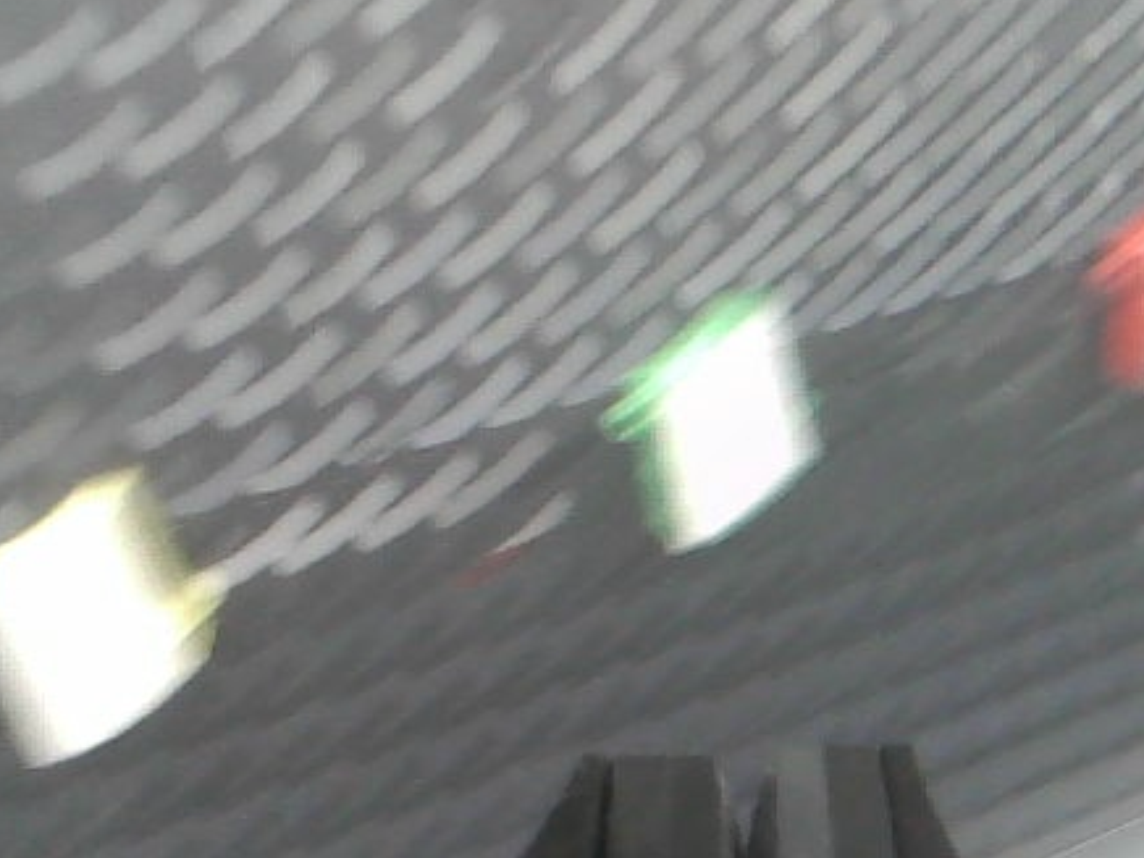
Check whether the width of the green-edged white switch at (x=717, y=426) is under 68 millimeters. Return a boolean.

true

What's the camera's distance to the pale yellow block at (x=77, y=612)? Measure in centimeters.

24.0 centimeters

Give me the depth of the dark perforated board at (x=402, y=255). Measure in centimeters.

24.8 centimeters

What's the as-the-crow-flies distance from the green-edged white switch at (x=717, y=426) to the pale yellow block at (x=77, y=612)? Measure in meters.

0.131 meters

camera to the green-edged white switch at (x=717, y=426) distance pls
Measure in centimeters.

28.3 centimeters

